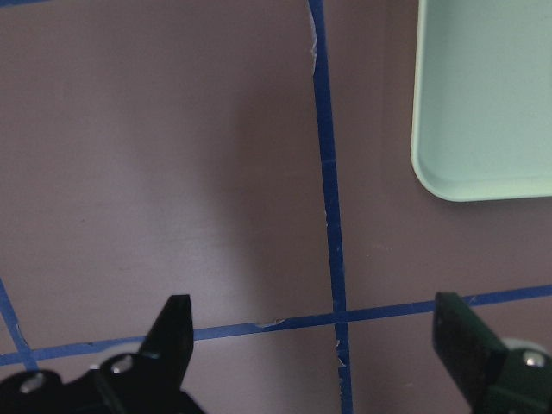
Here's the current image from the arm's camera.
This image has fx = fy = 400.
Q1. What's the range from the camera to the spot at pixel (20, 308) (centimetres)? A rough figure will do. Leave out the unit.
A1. 29

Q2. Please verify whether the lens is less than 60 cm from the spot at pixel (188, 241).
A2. yes

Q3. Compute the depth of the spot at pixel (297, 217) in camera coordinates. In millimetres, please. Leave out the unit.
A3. 277

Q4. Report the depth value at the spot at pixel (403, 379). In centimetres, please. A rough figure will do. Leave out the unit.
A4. 33

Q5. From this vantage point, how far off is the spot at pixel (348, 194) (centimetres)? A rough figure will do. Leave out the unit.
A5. 27

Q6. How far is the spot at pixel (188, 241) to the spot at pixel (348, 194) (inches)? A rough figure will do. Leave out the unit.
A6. 5

